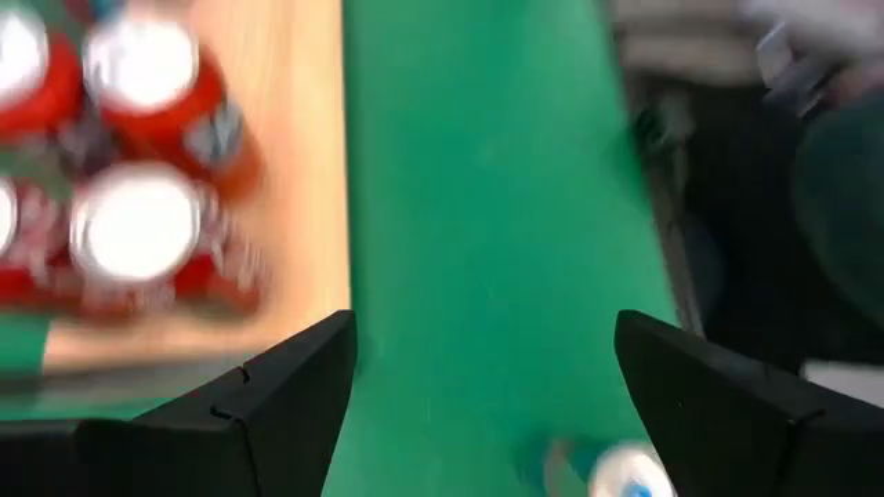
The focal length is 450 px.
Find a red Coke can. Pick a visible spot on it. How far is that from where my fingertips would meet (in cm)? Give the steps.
Where the fingertips would meet: pixel (487, 330), depth ≈ 11.0 cm
Red Coke can: pixel (53, 130), depth ≈ 22.2 cm
Ahead = object depth - fingertip depth = 22.2 - 11.0 = 11.2 cm
Right of the fingertips ≈ -20.8 cm
Down from the fingertips ≈ -8.0 cm
Distance = sqrt(ahead^2 + right^2 + down^2) = sqrt(11.2^2 + (-20.8)^2 + (-8.0)^2) = 24.9 cm
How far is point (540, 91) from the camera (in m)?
0.479
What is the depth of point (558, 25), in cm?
51.5
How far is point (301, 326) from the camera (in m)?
0.313
